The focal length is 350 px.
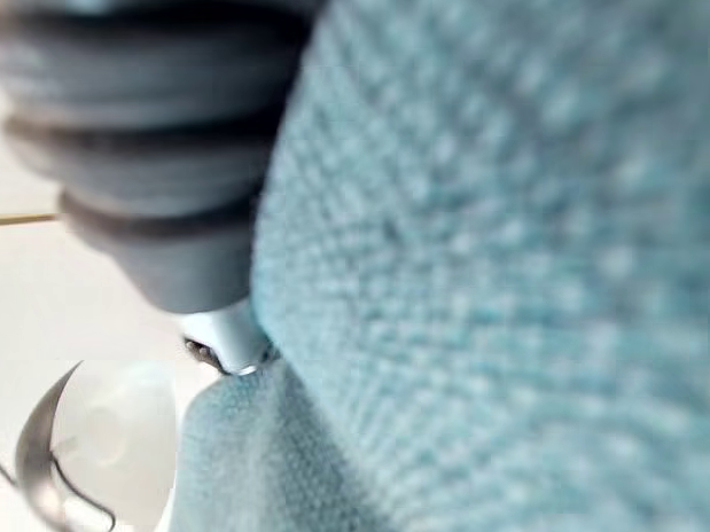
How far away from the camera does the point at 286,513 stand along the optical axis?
0.088m

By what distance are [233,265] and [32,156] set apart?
1.95 inches

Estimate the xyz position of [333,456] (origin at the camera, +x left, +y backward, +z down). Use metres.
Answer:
(0.005, -0.074, 0.042)

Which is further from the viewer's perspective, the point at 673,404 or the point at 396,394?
the point at 396,394

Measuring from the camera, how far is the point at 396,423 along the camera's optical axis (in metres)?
0.066

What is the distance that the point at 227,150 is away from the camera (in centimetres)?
7.1

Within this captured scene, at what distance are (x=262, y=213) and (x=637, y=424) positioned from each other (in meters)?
0.064

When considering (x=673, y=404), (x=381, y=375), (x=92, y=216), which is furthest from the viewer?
(x=92, y=216)

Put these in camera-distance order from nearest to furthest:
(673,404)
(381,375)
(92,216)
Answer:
(673,404), (381,375), (92,216)

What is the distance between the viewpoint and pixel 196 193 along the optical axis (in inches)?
3.10

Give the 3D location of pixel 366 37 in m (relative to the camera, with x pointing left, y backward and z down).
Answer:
(-0.001, -0.040, -0.026)

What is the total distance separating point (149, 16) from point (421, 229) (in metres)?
0.054

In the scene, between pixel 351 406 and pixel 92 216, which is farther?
pixel 92 216

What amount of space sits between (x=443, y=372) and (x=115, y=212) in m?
0.083

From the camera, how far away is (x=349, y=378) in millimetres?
59

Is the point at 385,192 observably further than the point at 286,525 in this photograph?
No

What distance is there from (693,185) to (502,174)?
0.026 metres

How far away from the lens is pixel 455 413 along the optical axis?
0.060 metres

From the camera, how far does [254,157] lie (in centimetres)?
7.3

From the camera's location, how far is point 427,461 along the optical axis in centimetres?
6.1

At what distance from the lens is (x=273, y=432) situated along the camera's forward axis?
0.086m

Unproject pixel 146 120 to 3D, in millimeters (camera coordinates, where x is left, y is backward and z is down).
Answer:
(39, -65, -27)
